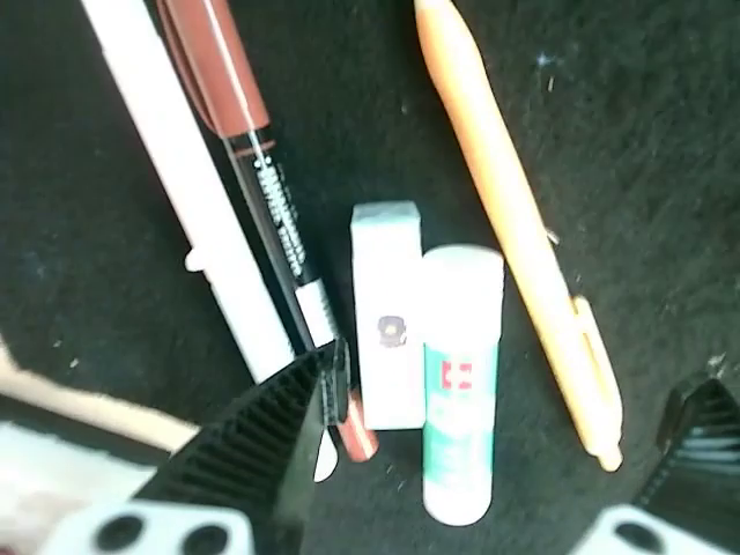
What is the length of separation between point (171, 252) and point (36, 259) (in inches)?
1.53

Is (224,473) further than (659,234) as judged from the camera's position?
No

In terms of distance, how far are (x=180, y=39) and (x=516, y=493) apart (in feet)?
0.552

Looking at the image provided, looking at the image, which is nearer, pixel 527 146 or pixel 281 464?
pixel 281 464

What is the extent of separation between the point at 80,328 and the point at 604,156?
0.156 m

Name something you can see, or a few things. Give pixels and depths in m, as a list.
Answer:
- brown pen (250, 150): 0.122 m
- glue stick (461, 382): 0.134 m
- small white box (389, 313): 0.130 m
- white pen (185, 197): 0.128 m
- orange pen (513, 221): 0.129 m

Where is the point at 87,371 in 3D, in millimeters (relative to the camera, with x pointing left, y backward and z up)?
(93, -163, -29)

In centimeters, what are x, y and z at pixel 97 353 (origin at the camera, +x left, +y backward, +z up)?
(8.8, -16.1, -2.3)

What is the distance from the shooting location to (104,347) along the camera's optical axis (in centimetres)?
16.0

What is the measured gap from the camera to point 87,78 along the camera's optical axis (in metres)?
0.127

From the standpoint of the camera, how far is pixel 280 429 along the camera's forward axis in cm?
10.0

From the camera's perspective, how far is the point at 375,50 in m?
0.123

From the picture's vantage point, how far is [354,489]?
0.584ft

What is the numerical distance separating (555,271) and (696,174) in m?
0.044

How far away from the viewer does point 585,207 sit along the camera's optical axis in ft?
0.456

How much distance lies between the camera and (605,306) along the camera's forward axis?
0.494 feet

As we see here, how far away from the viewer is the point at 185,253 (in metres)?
0.147
